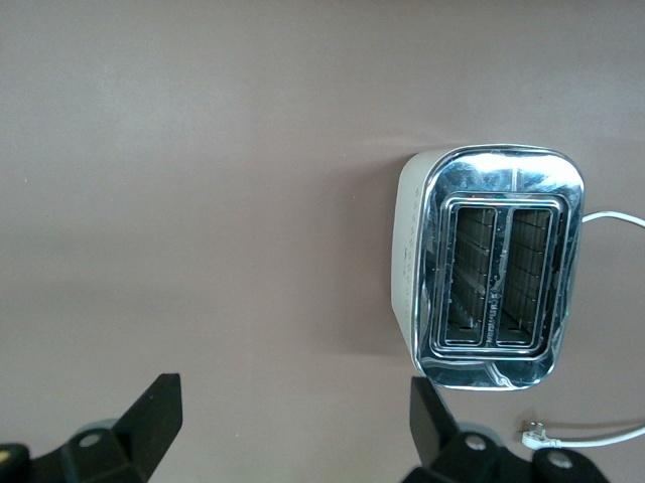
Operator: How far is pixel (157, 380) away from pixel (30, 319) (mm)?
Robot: Roughly 591 mm in a straight line.
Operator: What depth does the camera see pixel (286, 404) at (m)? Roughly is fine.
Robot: 0.61 m from the camera.
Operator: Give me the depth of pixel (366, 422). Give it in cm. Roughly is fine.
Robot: Estimated at 61 cm.
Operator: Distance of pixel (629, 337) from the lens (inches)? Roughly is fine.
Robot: I'd say 23 in.
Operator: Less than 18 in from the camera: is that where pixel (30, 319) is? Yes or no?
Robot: No.
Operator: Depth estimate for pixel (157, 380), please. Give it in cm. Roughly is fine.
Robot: Its depth is about 15 cm.
